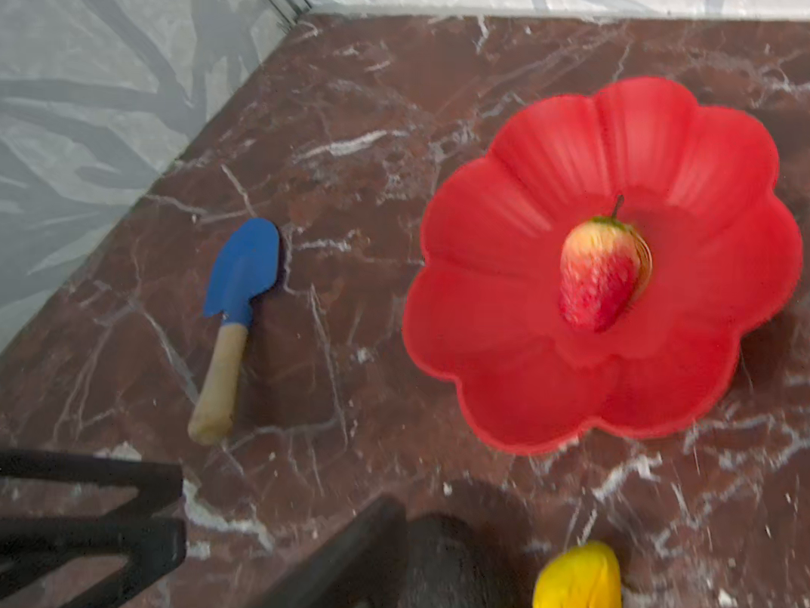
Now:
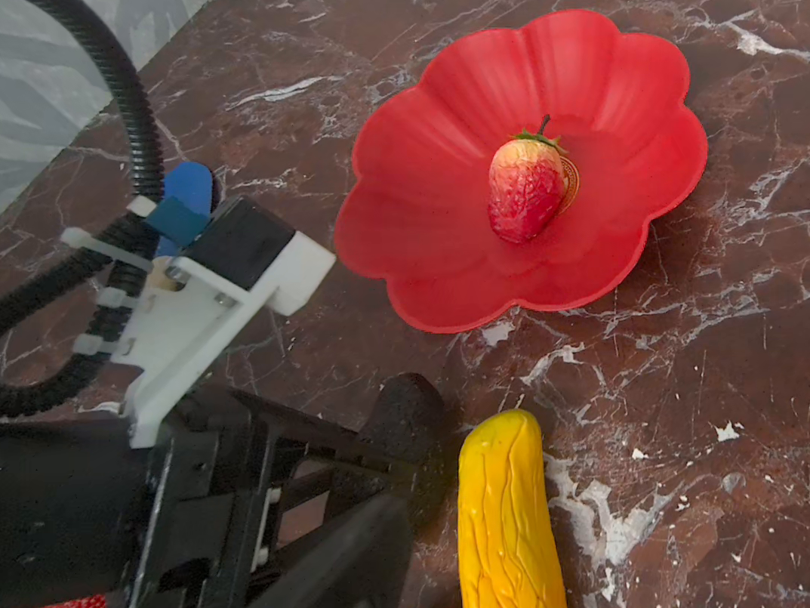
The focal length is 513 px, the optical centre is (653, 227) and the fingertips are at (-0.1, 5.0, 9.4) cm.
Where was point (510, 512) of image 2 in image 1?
out of view
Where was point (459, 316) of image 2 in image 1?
[530, 432]
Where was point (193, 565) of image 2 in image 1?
out of view
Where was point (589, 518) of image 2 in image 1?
out of view
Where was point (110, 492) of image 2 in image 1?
out of view
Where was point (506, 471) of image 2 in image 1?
out of view
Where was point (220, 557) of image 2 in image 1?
out of view
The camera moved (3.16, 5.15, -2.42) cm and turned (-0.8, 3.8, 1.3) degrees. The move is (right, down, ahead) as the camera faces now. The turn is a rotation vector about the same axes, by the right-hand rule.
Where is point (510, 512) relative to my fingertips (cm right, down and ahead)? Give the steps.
Same point in image 1: out of view, so can't triangulate
Estimated depth: about 24.5 cm
Right of the camera: about -6.8 cm
Down from the camera: about 12.8 cm
From the fingertips = (right, down, depth) - fingertips = (-6.8, 12.8, 24.5) - (-0.1, 5.0, 9.4) = (-6.7, 7.8, 15.1) cm
If I closed now, would that point be between the fingertips? no
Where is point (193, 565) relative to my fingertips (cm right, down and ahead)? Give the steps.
Same point in image 1: out of view, so can't triangulate
Estimated depth: about 18.0 cm
Right of the camera: about -16.2 cm
Down from the camera: about 11.1 cm
From the fingertips = (right, down, depth) - fingertips = (-16.2, 11.1, 18.0) - (-0.1, 5.0, 9.4) = (-16.1, 6.1, 8.6) cm
If I closed now, would that point be between the fingertips? no
